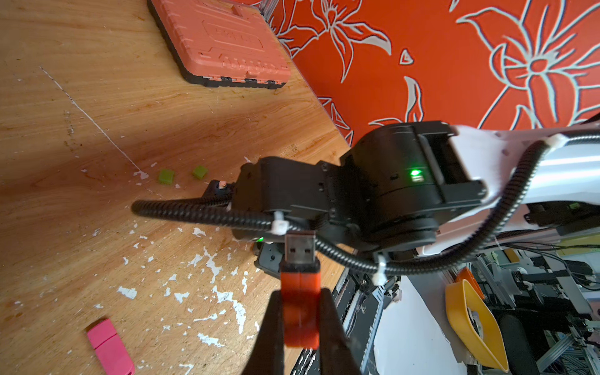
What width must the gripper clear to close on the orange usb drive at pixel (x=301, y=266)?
0.6 in

